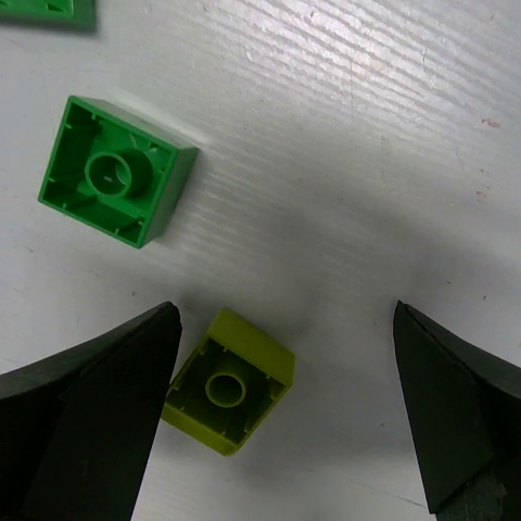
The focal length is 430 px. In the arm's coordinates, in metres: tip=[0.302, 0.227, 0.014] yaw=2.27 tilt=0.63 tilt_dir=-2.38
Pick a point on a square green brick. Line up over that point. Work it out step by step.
Square green brick: pixel (237, 373)
Going straight down, the gripper lands at: (286, 311)
Offset right in the picture ≈ -0.015 m
Offset up in the picture ≈ -0.015 m
Picture right, in the arm's axes = (cos(yaw), sin(yaw)) = (cos(2.27), sin(2.27)) = (-0.644, 0.765)
Picture up, in the arm's axes = (-sin(yaw), cos(yaw)) = (-0.765, -0.644)
Move = offset right * picture right + offset up * picture up = -0.015 * (-0.644, 0.765) + (-0.015) * (-0.765, -0.644) = (0.021, -0.002) m
Goal = tip + move = (0.302, 0.227) + (0.021, -0.002) = (0.323, 0.225) m
Distance to move = sqrt(0.021^2 + (-0.002)^2) = 0.021 m
Lined up already (within 0.02 m)? 0.021 >= 0.02, so no
